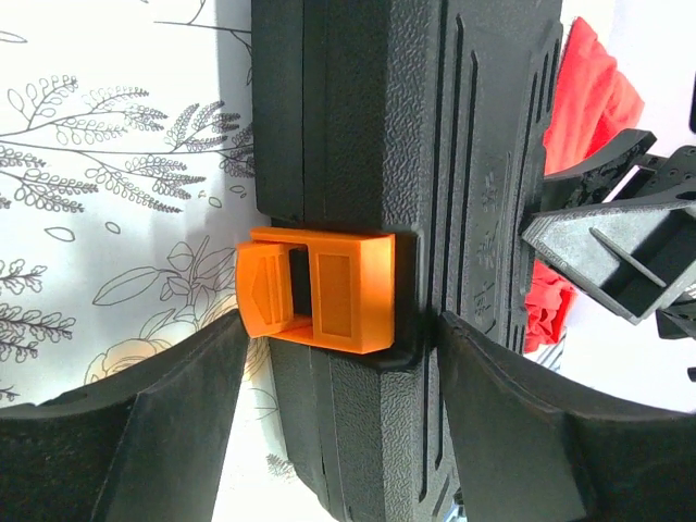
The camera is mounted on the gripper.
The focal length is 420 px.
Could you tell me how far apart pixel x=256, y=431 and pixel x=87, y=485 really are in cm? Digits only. 12.6
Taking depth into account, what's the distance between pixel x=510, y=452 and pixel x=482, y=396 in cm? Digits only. 1.8
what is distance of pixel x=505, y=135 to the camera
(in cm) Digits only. 16.7
